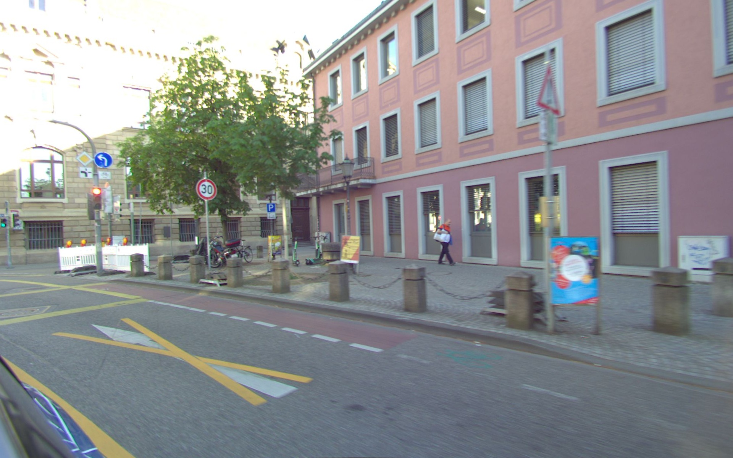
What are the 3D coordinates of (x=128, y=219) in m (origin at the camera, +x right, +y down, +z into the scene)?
(-16.91, -0.57, 27.65)

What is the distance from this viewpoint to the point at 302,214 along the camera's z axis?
3650 centimetres

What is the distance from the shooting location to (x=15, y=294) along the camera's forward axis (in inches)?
432

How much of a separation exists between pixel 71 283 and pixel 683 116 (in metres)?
18.5

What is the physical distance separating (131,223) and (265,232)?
1048 centimetres

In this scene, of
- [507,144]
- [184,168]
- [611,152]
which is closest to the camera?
[611,152]

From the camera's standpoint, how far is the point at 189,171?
658 inches

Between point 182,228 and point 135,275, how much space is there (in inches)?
974

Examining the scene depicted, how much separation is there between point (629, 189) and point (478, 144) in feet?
16.2

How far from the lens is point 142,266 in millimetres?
12718

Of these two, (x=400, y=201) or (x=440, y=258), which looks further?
(x=400, y=201)

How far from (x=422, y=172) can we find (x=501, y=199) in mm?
3969

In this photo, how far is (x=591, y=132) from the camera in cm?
1033

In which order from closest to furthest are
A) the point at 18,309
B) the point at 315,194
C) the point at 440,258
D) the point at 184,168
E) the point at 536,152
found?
the point at 18,309 < the point at 536,152 < the point at 440,258 < the point at 184,168 < the point at 315,194

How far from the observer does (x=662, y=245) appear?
932 cm

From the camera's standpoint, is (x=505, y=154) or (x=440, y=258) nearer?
(x=505, y=154)

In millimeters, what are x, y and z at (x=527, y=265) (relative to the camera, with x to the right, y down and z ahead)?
(5246, 1165, 12005)

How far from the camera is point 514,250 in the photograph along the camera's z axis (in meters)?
12.4

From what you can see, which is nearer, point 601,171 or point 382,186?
point 601,171

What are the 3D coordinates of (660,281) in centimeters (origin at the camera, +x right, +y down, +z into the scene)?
(395, 69, 502)

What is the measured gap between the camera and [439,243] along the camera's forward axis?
13.7 meters

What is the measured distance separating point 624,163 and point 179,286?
12.3 m

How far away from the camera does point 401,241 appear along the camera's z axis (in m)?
17.4
